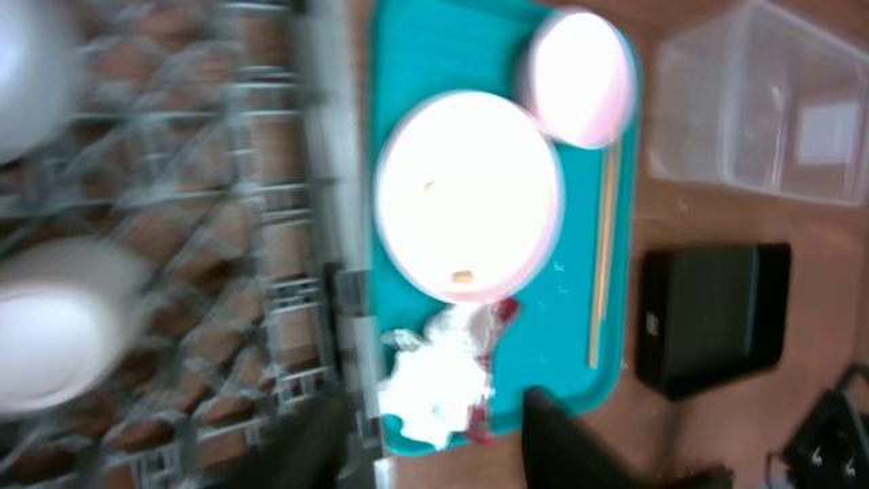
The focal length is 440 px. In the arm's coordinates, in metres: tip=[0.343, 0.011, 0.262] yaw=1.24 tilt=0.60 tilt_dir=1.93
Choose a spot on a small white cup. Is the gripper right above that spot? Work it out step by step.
Small white cup: at (74, 307)
Where the gripper would land: (270, 262)
Offset right in the picture ~ -0.093 m
Offset up in the picture ~ -0.002 m
Picture right, in the arm's axes = (cos(yaw), sin(yaw)) = (cos(1.24), sin(1.24)) = (0.325, 0.946)
Picture up, in the arm's axes = (-sin(yaw), cos(yaw)) = (-0.946, 0.325)
Move = offset right * picture right + offset up * picture up = -0.093 * (0.325, 0.946) + (-0.002) * (-0.946, 0.325) = (-0.028, -0.089) m
Target = tip + move = (0.343, 0.011) + (-0.028, -0.089) = (0.315, -0.078) m
Length of the move = sqrt((-0.028)**2 + (-0.089)**2) = 0.093 m
Lined up (within 0.02 m)? 0.093 >= 0.02, so no
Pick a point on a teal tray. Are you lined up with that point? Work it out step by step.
Teal tray: at (448, 42)
Where the gripper would land: (270, 262)
Offset right in the picture ~ 0.151 m
Offset up in the picture ~ 0.183 m
Picture right, in the arm's axes = (cos(yaw), sin(yaw)) = (cos(1.24), sin(1.24)) = (0.325, 0.946)
Picture up, in the arm's axes = (-sin(yaw), cos(yaw)) = (-0.946, 0.325)
Move = offset right * picture right + offset up * picture up = 0.151 * (0.325, 0.946) + 0.183 * (-0.946, 0.325) = (-0.124, 0.202) m
Target = tip + move = (0.343, 0.011) + (-0.124, 0.202) = (0.219, 0.213) m
Length of the move = sqrt((-0.124)**2 + 0.202**2) = 0.237 m
Lined up (within 0.02 m)? 0.237 >= 0.02, so no
